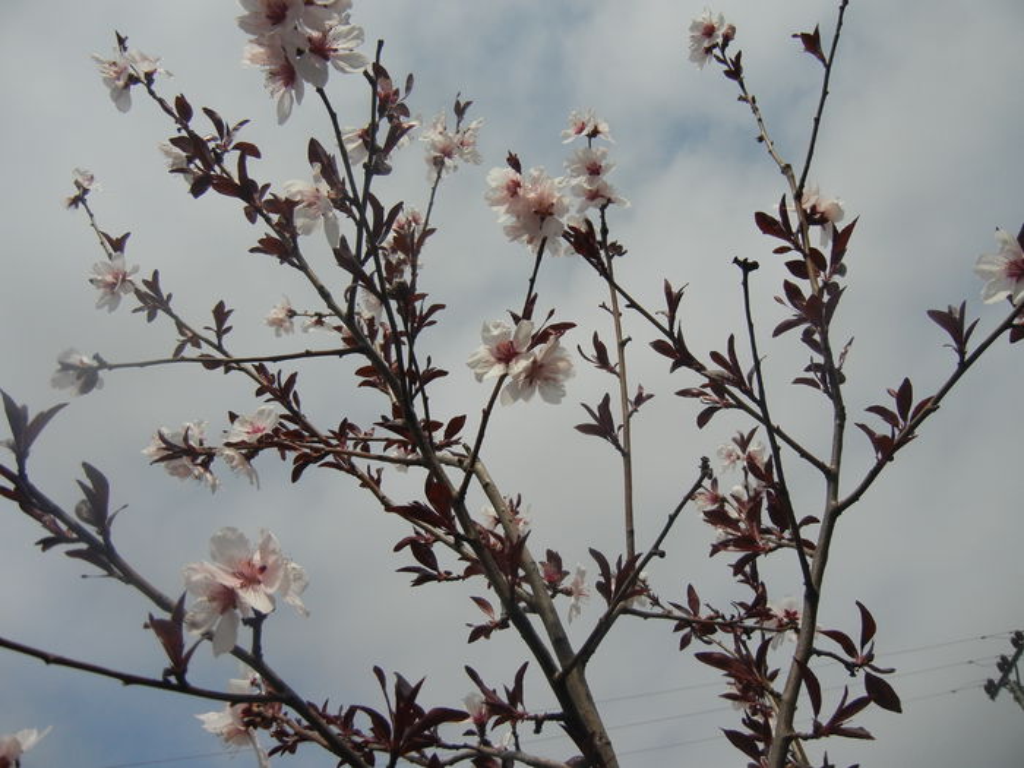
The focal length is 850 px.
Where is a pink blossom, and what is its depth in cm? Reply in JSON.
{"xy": [240, 584], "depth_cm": 34.2}
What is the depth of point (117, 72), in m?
0.60
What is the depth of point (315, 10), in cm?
38.3
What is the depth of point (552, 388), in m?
0.45
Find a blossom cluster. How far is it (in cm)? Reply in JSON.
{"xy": [201, 454], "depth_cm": 55.6}
